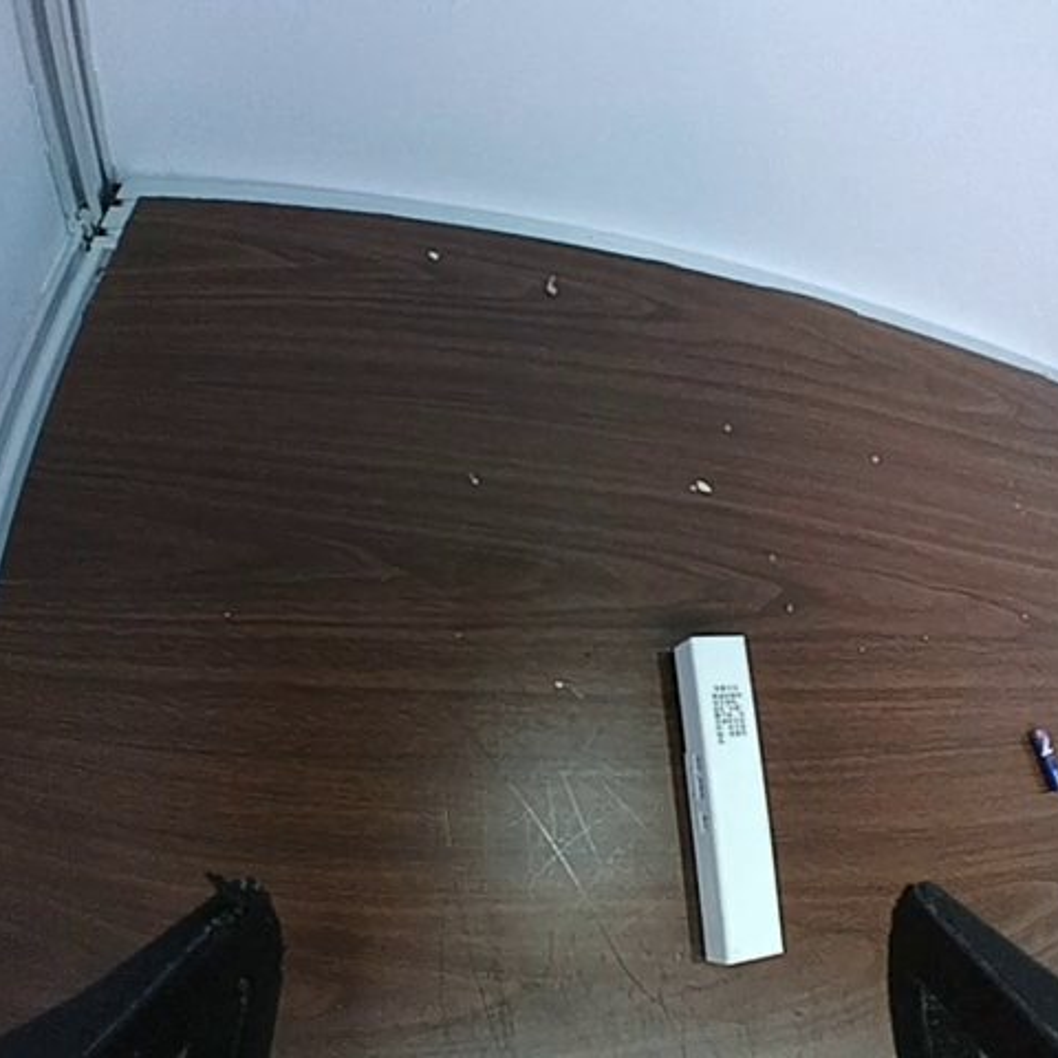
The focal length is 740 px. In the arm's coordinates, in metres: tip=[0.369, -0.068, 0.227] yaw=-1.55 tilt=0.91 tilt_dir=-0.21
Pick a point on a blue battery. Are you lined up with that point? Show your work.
Blue battery: pixel (1054, 776)
Where the gripper would land, going straight down: (436, 898)
Gap right in the image ≈ 0.377 m
Gap up in the image ≈ 0.051 m
Image right, in the arm's axes = (cos(yaw), sin(yaw)) = (cos(-1.55), sin(-1.55)) = (0.021, -1.000)
Image up, in the arm's axes = (-sin(yaw), cos(yaw)) = (1.000, 0.021)
Move = gap right × image right + gap up × image up = 0.377 × (0.021, -1.000) + 0.051 × (1.000, 0.021) = (0.059, -0.376) m
Target = tip + move = (0.369, -0.068) + (0.059, -0.376) = (0.428, -0.444) m
Length of the move = √(0.059² + (-0.376)²) = 0.381 m
Lined up (within 0.02 m)? 0.381 ≥ 0.02, so no
